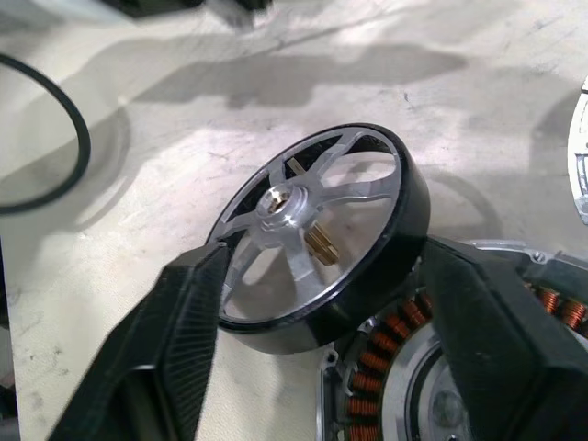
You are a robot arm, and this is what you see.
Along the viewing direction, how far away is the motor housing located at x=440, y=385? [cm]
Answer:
~10.0 cm
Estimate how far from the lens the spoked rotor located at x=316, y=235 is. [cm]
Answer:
~12.3 cm
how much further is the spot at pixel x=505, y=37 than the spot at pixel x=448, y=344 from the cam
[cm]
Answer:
~10.2 cm
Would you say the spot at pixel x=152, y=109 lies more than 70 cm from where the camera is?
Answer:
no
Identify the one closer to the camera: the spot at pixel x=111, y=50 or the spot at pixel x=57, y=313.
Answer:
the spot at pixel x=57, y=313
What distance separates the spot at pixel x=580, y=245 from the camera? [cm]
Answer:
~11.6 cm
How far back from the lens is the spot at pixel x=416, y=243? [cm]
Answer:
~10.2 cm
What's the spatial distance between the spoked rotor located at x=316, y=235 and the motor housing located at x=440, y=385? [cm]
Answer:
~5.7 cm
